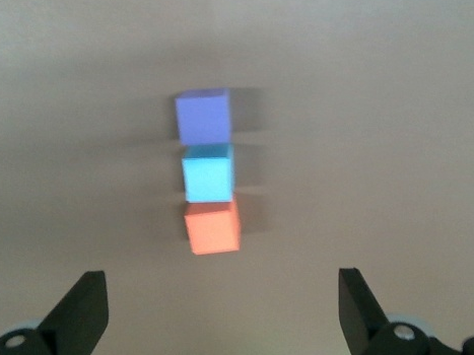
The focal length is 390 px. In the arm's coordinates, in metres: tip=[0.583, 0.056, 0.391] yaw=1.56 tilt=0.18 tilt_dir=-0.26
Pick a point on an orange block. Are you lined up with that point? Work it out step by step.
Orange block: pixel (211, 221)
Where the gripper would land: (251, 93)
Error right in the picture ≈ -0.052 m
Error up in the picture ≈ -0.164 m
Picture right, in the arm's axes = (cos(yaw), sin(yaw)) = (cos(1.56), sin(1.56)) = (0.011, 1.000)
Picture up, in the arm's axes = (-sin(yaw), cos(yaw)) = (-1.000, 0.011)
Move = error right × picture right + error up × picture up = -0.052 × (0.011, 1.000) + (-0.164) × (-1.000, 0.011) = (0.163, -0.054) m
Target = tip + move = (0.583, 0.056) + (0.163, -0.054) = (0.746, 0.002) m
Distance to move = √(0.163² + (-0.054)²) = 0.172 m
Lined up (within 0.02 m)? 0.172 ≥ 0.02, so no
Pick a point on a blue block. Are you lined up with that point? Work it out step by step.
Blue block: pixel (209, 181)
Where the gripper would land: (251, 93)
Error right in the picture ≈ -0.054 m
Error up in the picture ≈ -0.106 m
Picture right, in the arm's axes = (cos(yaw), sin(yaw)) = (cos(1.56), sin(1.56)) = (0.011, 1.000)
Picture up, in the arm's axes = (-sin(yaw), cos(yaw)) = (-1.000, 0.011)
Move = error right × picture right + error up × picture up = -0.054 × (0.011, 1.000) + (-0.106) × (-1.000, 0.011) = (0.105, -0.055) m
Target = tip + move = (0.583, 0.056) + (0.105, -0.055) = (0.688, 0.001) m
Distance to move = √(0.105² + (-0.055)²) = 0.119 m
Lined up (within 0.02 m)? 0.119 ≥ 0.02, so no
